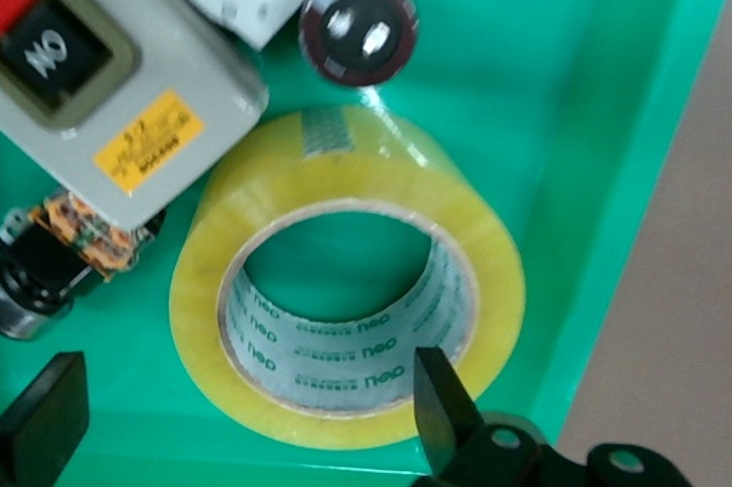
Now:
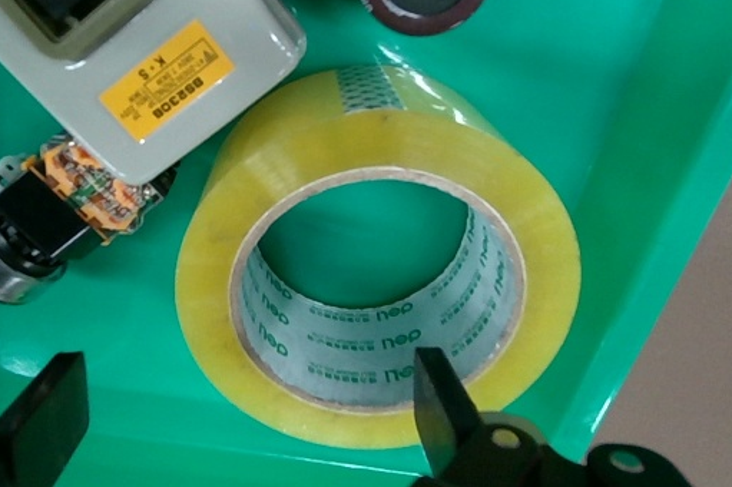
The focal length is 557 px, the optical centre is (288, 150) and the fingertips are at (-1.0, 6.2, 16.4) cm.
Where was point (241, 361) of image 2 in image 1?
[233, 377]
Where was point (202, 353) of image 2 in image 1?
[198, 373]
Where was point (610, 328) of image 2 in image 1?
[564, 325]
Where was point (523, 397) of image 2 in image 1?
[486, 393]
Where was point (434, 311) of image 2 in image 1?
[408, 320]
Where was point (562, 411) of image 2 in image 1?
[531, 404]
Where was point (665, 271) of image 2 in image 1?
[606, 270]
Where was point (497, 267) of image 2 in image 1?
[455, 278]
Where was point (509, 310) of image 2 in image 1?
[465, 316]
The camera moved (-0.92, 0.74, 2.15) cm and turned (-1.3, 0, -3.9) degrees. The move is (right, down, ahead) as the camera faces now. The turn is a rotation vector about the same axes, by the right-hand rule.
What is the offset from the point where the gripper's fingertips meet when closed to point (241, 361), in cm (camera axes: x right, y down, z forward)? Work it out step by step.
Same point in image 1: (233, 377)
Lens distortion: small
Corrected for the turn = (233, 377) rotated by (1.3, 0, 3.9) degrees = (219, 358)
Parallax in x = 219 - 241 = -22 px
Pixels from centre = 219 - 288 = -69 px
Depth = (focal length * move right - pixels from centre * move ahead) / parallax = (557 * (-0.92) - (-69) * 2.15) / (-22) = (-512.44 - (-148.35)) / (-22) = -364.09 / (-22) = 16.5 cm
Right of the camera = (x - centre x) * depth / focal length = (241 - 288) * 16.5 / 557 = -1.4 cm
Down from the camera = (y - centre y) * depth / focal length = (361 - 150) * 16.5 / 557 = 6.3 cm
From the fingertips = (right, down, depth) - fingertips = (-1.4, 6.3, 16.5) - (-1.0, 6.2, 16.4) = (-0.4, 0.1, 0.1) cm
Would closing now pinch that exact spot? yes
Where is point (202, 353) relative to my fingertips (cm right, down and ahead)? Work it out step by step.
Same point in image 1: (198, 373)
Lens distortion: small
Corrected for the turn = (198, 373) rotated by (1.3, 0, 3.9) degrees = (184, 352)
Parallax in x = 184 - 202 = -18 px
Pixels from centre = 184 - 288 = -104 px
Depth = (focal length * move right - pixels from centre * move ahead) / parallax = (557 * (-0.92) - (-104) * 2.15) / (-18) = (-512.44 - (-223.6)) / (-18) = -288.84 / (-18) = 16.0 cm
Right of the camera = (x - centre x) * depth / focal length = (202 - 288) * 16.0 / 557 = -2.5 cm
Down from the camera = (y - centre y) * depth / focal length = (353 - 150) * 16.0 / 557 = 5.8 cm
From the fingertips = (right, down, depth) - fingertips = (-2.5, 5.8, 16.0) - (-1.0, 6.2, 16.4) = (-1.5, -0.4, -0.4) cm
Would closing now pinch that exact spot? yes
